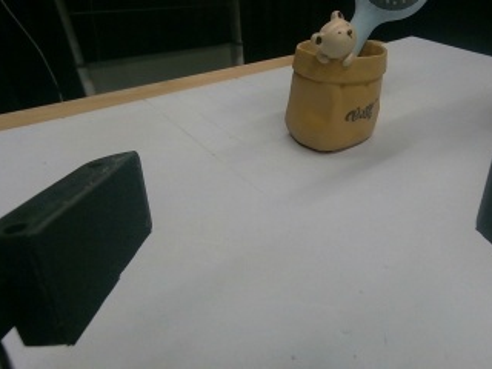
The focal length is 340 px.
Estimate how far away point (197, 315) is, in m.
0.159
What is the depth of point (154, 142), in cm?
29.2
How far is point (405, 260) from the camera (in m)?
0.191
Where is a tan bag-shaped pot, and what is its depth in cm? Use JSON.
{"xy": [334, 103], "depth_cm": 25.9}
